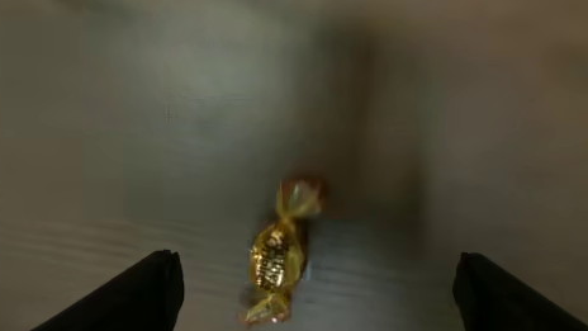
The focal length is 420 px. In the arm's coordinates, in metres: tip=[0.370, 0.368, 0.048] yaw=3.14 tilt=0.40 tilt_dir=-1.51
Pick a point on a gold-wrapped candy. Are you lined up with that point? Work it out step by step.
Gold-wrapped candy: at (279, 247)
Spot straight below the gripper: (329, 195)
Offset right in the image ≈ -0.015 m
Offset up in the image ≈ -0.012 m
Image right, in the arm's axes = (cos(yaw), sin(yaw)) = (cos(3.14), sin(3.14)) = (-1.000, 0.002)
Image up, in the arm's axes = (-sin(yaw), cos(yaw)) = (-0.002, -1.000)
Move = offset right * image right + offset up * image up = -0.015 * (-1.000, 0.002) + (-0.012) * (-0.002, -1.000) = (0.015, 0.012) m
Target = tip + move = (0.370, 0.368) + (0.015, 0.012) = (0.385, 0.380) m
Distance to move = sqrt(0.015^2 + 0.012^2) = 0.019 m
Lined up (within 0.02 m)? 0.019 < 0.02, so yes
